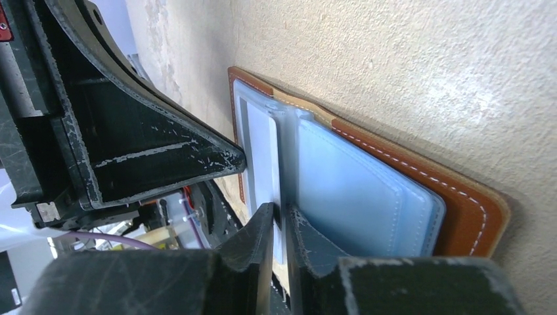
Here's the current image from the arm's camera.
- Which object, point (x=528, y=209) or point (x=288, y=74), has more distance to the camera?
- point (x=288, y=74)
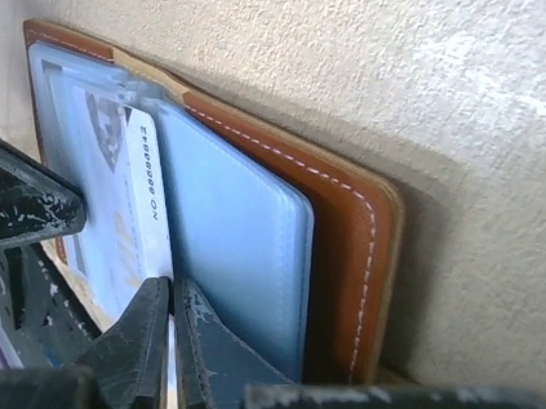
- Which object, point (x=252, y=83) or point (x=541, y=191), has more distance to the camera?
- point (x=252, y=83)
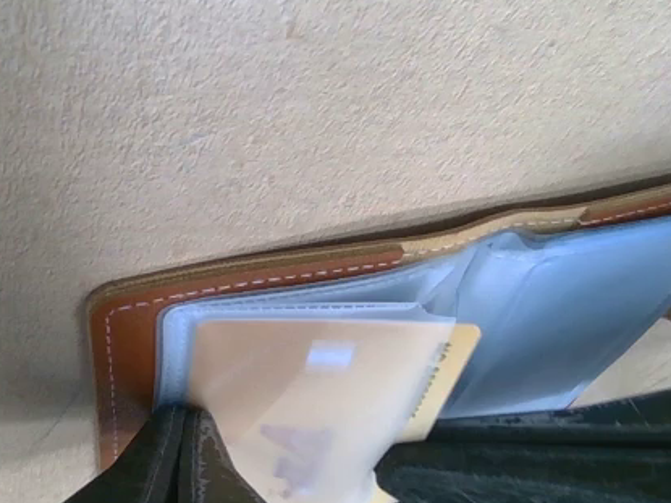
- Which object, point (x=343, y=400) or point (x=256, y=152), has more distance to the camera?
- point (x=343, y=400)
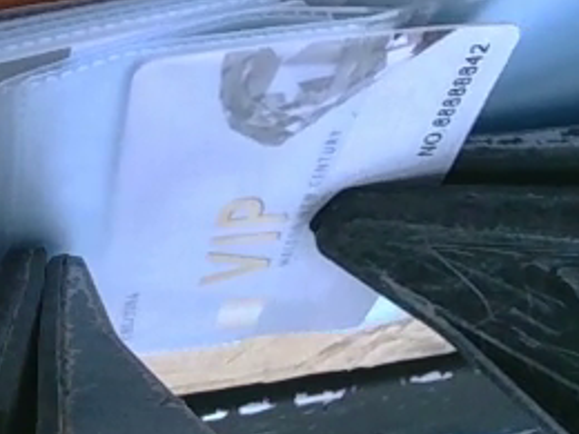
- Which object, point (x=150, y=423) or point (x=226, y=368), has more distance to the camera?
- point (x=226, y=368)
